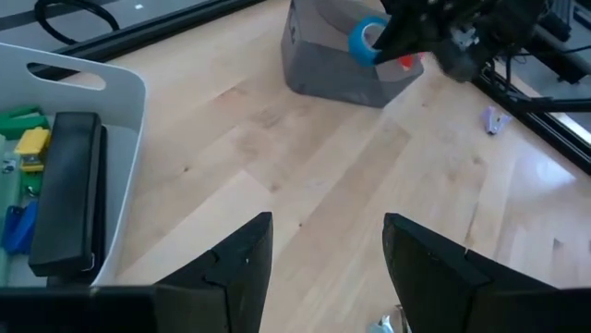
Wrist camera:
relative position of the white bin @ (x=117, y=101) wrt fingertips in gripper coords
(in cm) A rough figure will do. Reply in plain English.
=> From the current fingertip position, the white bin is reached by moving 18 cm to the left, 2 cm up and 19 cm forward.
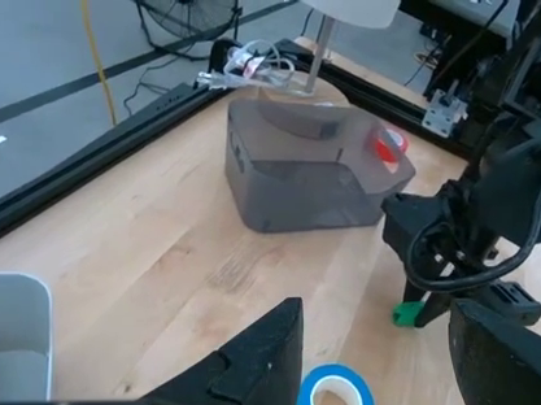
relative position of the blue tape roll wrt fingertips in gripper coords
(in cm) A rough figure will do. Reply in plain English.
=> From the current fingertip position, the blue tape roll is reached by moving 1 cm to the left, 16 cm down and 18 cm forward.
